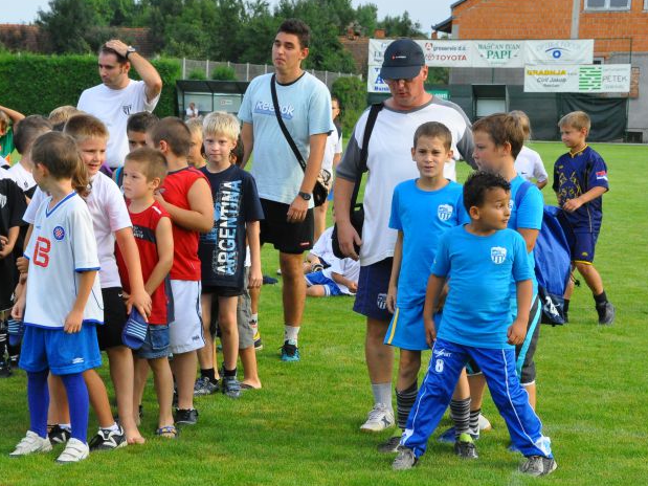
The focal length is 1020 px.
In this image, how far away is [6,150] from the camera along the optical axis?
9.57 meters

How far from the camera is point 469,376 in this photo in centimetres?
580

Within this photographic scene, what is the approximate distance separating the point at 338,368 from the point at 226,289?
1.40 meters

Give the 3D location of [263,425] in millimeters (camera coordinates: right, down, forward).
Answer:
(-353, 1063, 5922)

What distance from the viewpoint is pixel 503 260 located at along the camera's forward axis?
4976 millimetres

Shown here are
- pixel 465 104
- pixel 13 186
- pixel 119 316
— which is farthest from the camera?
pixel 465 104

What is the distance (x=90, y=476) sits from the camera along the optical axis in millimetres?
4876

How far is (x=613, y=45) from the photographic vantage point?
50.7m

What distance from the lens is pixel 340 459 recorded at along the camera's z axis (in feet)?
17.4

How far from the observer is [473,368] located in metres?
5.30

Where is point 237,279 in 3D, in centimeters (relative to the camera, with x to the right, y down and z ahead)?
(-55, 23, 644)

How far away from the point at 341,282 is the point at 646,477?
18.7 feet

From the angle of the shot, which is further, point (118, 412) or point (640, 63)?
point (640, 63)

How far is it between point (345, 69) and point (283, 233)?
173ft

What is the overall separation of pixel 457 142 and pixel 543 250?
775 millimetres

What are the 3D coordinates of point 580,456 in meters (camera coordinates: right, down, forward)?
(1.35, 1.12, 5.39)

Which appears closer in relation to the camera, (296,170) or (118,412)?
(118,412)

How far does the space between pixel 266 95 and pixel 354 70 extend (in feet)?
176

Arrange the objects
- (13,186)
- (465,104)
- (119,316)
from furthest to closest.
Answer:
(465,104)
(13,186)
(119,316)

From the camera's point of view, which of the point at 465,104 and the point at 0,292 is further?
the point at 465,104

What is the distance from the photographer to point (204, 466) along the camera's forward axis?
508 centimetres

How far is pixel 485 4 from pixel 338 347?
48012 millimetres

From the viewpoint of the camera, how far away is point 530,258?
5.08 metres
